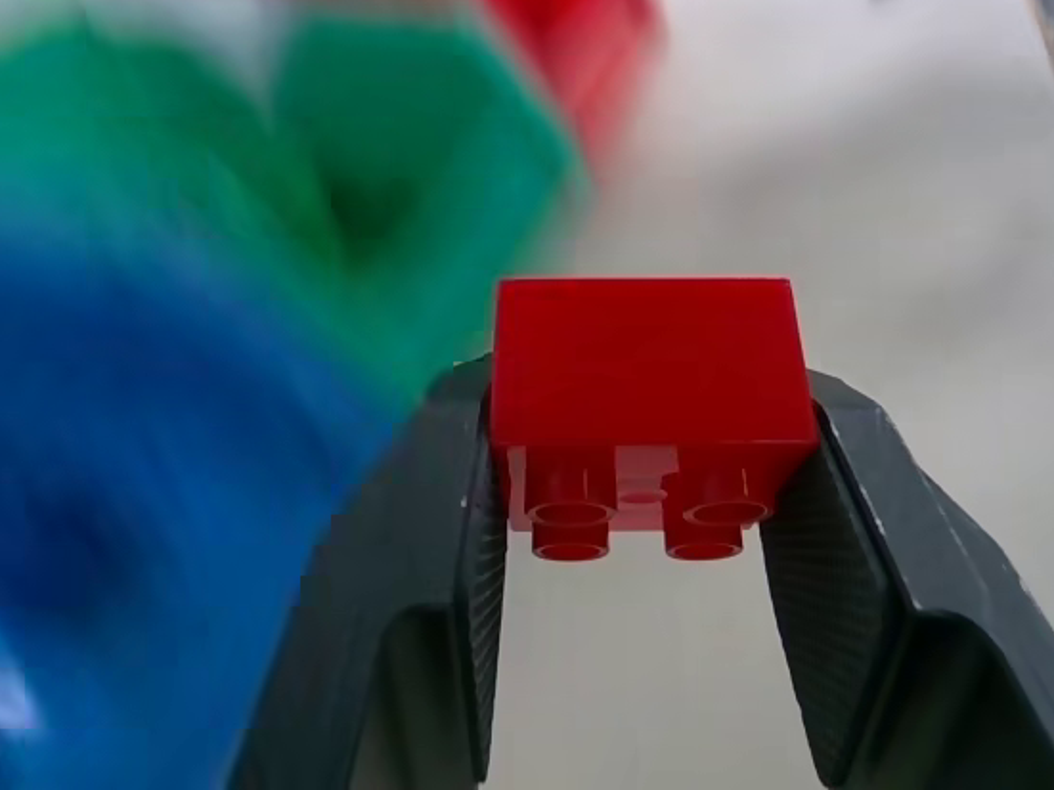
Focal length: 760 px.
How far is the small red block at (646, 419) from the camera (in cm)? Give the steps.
Real size ≈ 3.2 cm
Opposite edges: (492, 419), (813, 419)
Apparent size = 813 - 492 = 321 px
Distance = focal length · real size / apparent size = 760 · 3.2 / 321 = 7.6 cm
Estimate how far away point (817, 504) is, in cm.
7.4
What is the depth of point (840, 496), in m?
0.068
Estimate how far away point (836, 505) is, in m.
0.069
